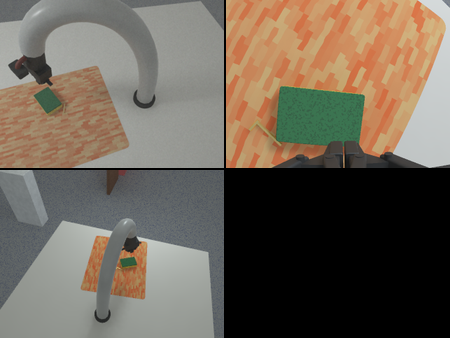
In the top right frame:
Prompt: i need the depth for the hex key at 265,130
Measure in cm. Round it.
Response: Approximately 24 centimeters.

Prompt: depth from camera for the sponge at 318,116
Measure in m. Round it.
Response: Around 0.23 meters.

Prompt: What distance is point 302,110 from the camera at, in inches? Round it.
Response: 9 inches or so.

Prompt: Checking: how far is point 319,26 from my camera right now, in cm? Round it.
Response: That's 26 centimeters.

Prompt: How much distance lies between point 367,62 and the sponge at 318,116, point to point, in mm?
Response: Roughly 100 millimeters in a straight line.

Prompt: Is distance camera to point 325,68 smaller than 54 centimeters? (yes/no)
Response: Yes

